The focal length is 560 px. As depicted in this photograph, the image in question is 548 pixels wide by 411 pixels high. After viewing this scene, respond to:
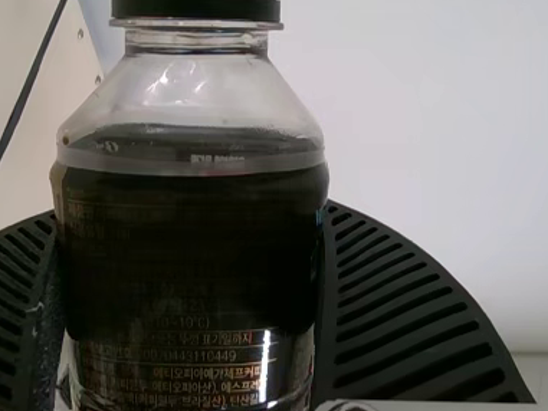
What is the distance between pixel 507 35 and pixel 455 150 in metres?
0.22

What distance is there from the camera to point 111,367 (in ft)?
0.35

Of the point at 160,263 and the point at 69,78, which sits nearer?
the point at 160,263

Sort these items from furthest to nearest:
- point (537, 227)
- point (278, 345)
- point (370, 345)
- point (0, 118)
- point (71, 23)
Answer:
1. point (537, 227)
2. point (71, 23)
3. point (0, 118)
4. point (278, 345)
5. point (370, 345)

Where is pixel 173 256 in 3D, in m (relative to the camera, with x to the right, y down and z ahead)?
(-0.018, 0.009, 0.100)

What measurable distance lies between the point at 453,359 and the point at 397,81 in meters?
0.69

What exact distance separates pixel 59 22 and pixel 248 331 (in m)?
0.70

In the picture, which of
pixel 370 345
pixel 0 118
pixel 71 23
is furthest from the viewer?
pixel 71 23

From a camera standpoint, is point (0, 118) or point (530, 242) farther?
point (530, 242)

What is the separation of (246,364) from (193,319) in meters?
0.01

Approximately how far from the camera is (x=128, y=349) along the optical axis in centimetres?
10.6

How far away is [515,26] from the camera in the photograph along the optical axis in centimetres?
63.2

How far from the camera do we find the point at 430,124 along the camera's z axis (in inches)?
31.34

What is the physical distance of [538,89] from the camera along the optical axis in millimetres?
708

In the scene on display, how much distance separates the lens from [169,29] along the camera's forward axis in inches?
4.19

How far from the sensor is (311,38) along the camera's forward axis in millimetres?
710

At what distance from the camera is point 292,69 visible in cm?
75.4

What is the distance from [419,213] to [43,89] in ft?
2.04

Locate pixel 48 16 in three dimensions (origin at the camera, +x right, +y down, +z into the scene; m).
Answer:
(-0.283, -0.237, 0.673)

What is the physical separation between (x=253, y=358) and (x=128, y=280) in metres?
0.03

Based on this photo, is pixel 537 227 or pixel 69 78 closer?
pixel 69 78

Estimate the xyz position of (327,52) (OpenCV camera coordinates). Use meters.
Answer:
(0.067, -0.197, 0.725)

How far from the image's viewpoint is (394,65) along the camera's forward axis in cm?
72.1
